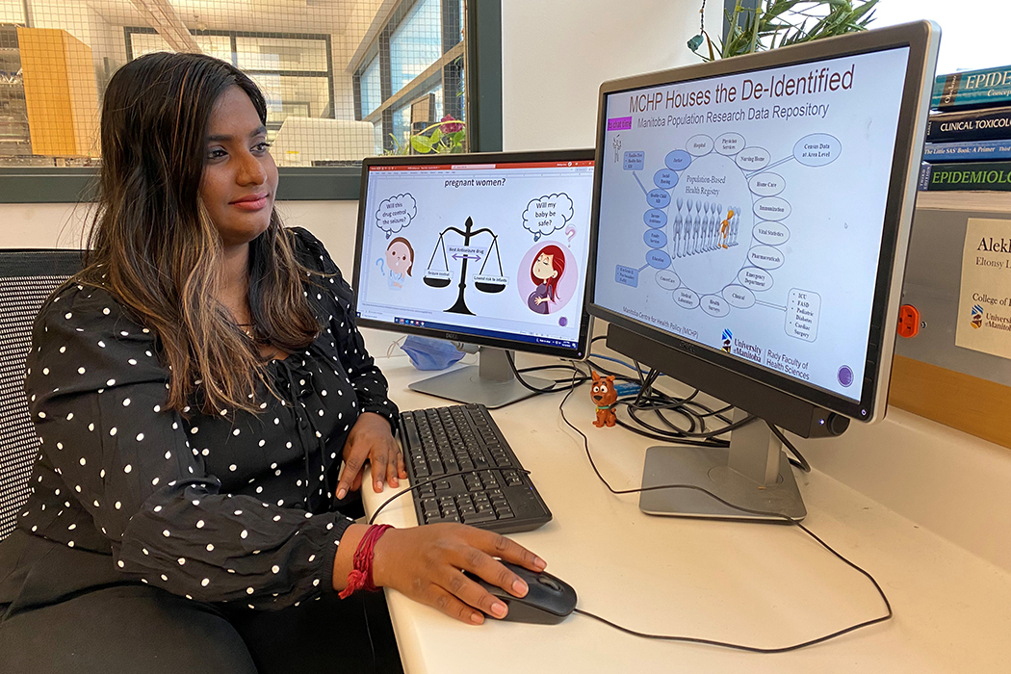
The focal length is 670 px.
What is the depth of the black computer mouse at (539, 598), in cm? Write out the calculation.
Edge pixels: (466, 574), (575, 605)
True size: about 10.6 cm
Size in pixels = sqrt((575 - 466)^2 + (605 - 574)^2) = 113 px
Depth = focal length * true size / size in pixels = 670 * 10.6 / 113 = 62.8 cm
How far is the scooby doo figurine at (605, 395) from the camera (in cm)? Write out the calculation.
Edge pixels: (596, 372), (596, 427)
True size: about 9.3 cm
Size in pixels = 427 - 372 = 55 px
Depth = focal length * true size / size in pixels = 670 * 9.3 / 55 = 113.3 cm
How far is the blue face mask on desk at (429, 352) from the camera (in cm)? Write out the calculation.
Edge pixels: (401, 345), (464, 356)
True size: about 14.5 cm
Size in pixels = sqrt((464 - 401)^2 + (356 - 345)^2) = 64 px
Depth = focal length * true size / size in pixels = 670 * 14.5 / 64 = 151.8 cm
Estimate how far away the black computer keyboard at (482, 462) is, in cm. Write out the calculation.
Edge pixels: (415, 511), (550, 511)
True size: about 18.4 cm
Size in pixels = 550 - 415 = 135 px
Depth = focal length * true size / size in pixels = 670 * 18.4 / 135 = 91.3 cm
